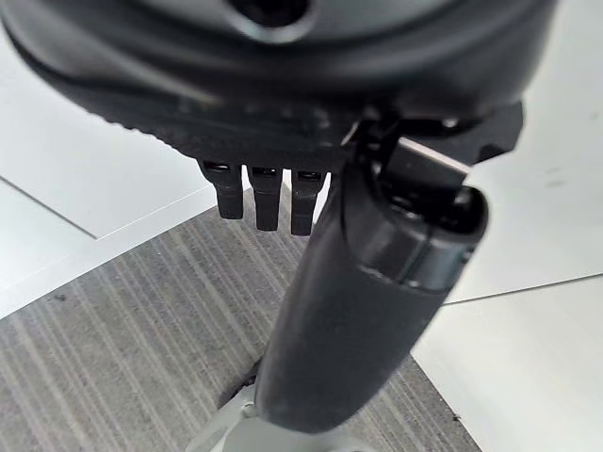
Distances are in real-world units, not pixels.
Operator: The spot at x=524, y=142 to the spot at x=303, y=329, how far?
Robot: About 9 in
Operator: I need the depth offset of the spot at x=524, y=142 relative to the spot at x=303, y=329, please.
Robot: About 6 in
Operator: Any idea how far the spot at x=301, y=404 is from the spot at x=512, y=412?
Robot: About 21 in
